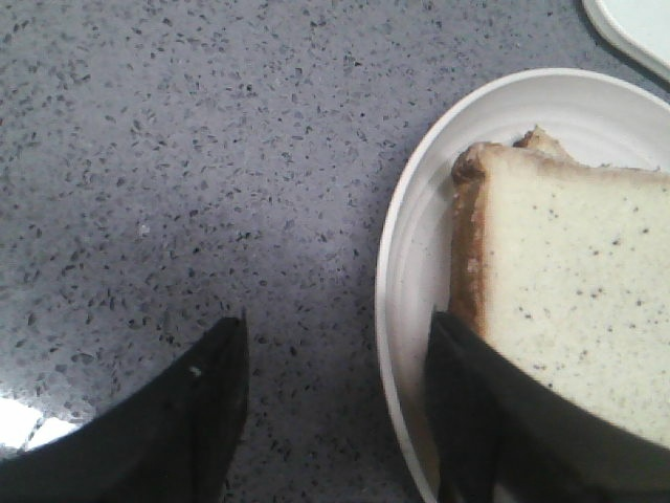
- Is the camera closer to the surface at <378, 310> than to the surface at <89, 431>?
- No.
- Is the surface at <608, 201> further back in the scene than the surface at <605, 133>?
- No.
- If I'm looking through this camera, how far away is the surface at <329, 65>?
- 7.9 in.
- Tell me how far it is between the surface at <89, 431> and the surface at <608, 201>.
- 6.2 in.
- please estimate depth for the surface at <91, 276>
- 6.1 in.
- Depth estimate for the surface at <128, 69>, please.
- 6.8 in.
- How far is the surface at <605, 133> located from the surface at <91, 276>?
- 8.3 in.
- Please give distance of the surface at <378, 310> from the surface at <128, 69>.
- 4.5 in.
